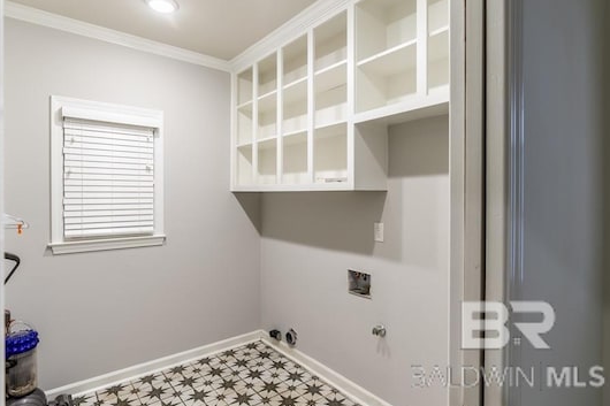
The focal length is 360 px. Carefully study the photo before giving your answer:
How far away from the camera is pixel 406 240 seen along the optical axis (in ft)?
6.90

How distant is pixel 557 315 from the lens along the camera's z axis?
1028 mm

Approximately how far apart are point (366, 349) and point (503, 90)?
2.01 metres

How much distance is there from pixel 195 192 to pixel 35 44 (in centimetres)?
143

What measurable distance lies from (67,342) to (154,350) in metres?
0.61

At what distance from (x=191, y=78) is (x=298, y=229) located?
5.05ft

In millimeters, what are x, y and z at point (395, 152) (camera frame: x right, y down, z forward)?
(554, -311, 2181)

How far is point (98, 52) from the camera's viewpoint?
2570 millimetres

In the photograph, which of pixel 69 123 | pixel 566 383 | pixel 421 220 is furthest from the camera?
pixel 69 123

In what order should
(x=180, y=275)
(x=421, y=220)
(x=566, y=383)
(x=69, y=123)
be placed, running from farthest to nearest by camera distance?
(x=180, y=275)
(x=69, y=123)
(x=421, y=220)
(x=566, y=383)

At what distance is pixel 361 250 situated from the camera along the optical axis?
2399mm

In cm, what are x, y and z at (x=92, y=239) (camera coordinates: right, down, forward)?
(-151, 26, 256)

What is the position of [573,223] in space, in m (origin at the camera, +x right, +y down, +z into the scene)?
(0.84, 0.06, 1.10)

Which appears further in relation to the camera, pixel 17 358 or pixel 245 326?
pixel 245 326

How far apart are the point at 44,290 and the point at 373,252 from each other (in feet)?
7.17

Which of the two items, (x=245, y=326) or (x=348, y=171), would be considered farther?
(x=245, y=326)

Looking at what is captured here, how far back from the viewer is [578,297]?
1.16 m

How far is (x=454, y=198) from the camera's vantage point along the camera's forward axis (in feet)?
2.93

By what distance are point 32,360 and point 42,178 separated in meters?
1.13

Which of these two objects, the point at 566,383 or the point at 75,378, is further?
the point at 75,378

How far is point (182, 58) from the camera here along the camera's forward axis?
292 centimetres

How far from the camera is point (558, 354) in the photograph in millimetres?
1065

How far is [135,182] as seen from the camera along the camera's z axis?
272 cm
